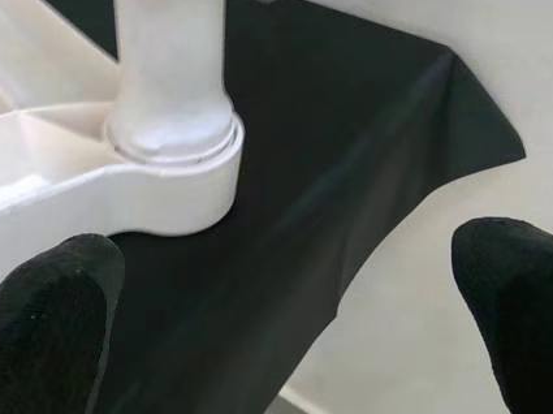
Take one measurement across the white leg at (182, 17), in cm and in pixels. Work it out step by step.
Actual size ≈ 4.5 cm
Edge pixels: (116, 17), (223, 17)
Size in the image = 223 - 116 = 107 px
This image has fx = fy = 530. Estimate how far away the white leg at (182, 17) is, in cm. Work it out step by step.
Depth = focal length · actual size / size in the image = 530 · 4.5 / 107 = 22.3 cm
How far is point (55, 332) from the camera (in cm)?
7.1
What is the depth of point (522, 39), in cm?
38.0
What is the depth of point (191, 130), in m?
0.236
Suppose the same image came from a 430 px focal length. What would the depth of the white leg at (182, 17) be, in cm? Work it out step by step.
Depth = focal length · actual size / size in the image = 430 · 4.5 / 107 = 18.1 cm
